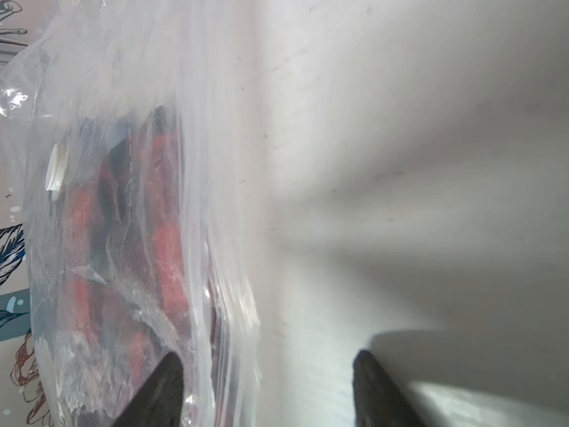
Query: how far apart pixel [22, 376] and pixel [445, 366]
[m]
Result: It's about 0.844m.
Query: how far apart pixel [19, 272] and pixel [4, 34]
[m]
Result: It's about 0.451m.
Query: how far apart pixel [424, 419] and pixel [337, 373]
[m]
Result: It's about 0.028m.
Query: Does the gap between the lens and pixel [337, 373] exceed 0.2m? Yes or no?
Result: No
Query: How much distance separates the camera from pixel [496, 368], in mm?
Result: Approximately 77mm.
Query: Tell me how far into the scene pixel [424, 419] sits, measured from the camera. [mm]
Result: It's 91mm away.
